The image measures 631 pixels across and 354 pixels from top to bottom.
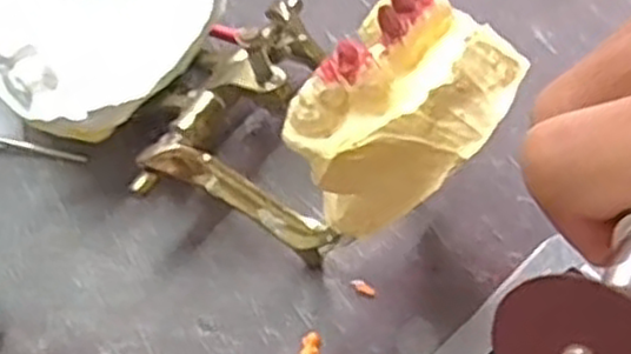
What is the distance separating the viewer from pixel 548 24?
283mm

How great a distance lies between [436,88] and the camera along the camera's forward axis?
0.173m

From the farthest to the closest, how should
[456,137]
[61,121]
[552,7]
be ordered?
[552,7] > [61,121] > [456,137]

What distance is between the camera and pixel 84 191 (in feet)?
0.840

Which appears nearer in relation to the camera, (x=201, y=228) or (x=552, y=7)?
(x=201, y=228)

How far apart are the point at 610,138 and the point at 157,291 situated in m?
0.137

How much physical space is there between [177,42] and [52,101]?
3.8cm

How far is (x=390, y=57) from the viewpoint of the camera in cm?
17.7

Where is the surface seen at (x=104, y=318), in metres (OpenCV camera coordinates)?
(-0.056, 0.038, 0.232)

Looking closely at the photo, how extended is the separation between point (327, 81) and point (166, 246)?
8.9 cm

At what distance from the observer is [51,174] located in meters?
0.260

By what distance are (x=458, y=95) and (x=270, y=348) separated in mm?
88

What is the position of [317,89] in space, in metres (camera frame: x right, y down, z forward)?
(0.000, -0.018, 0.177)

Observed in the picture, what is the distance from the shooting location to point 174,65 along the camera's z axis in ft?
0.797

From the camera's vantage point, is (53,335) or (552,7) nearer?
(53,335)

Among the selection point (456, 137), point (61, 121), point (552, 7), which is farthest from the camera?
point (552, 7)

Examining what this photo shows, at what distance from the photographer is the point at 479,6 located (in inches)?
11.39

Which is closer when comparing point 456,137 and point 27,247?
point 456,137

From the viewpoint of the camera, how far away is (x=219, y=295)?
0.233 metres

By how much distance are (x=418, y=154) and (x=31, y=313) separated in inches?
4.71

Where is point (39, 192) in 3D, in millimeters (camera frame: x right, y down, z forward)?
(-81, 5, 257)

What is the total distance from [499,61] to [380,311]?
7.9 cm

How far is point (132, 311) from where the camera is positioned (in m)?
0.232
